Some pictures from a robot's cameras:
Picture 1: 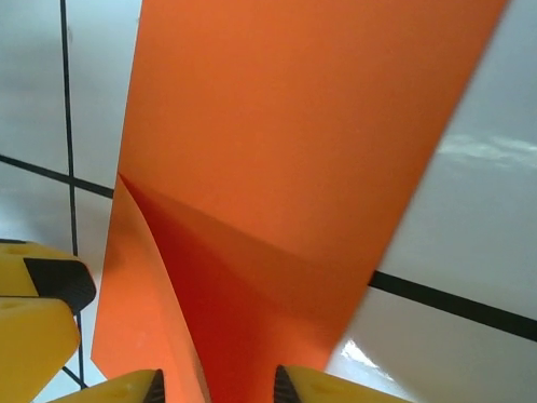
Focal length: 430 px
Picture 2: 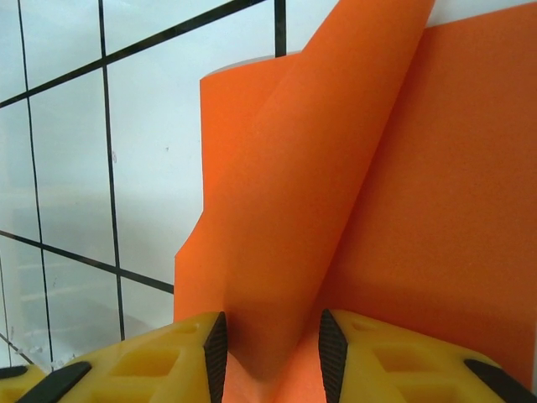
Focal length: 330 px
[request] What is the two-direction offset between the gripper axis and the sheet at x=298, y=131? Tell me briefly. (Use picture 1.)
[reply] Approximately 1.9 centimeters right and 4.9 centimeters up.
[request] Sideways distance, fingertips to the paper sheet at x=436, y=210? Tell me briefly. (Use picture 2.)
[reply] Maybe 3.6 centimeters right.
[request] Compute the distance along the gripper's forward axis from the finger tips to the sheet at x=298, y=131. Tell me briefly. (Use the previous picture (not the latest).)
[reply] 3.3 centimeters in the pointing direction.
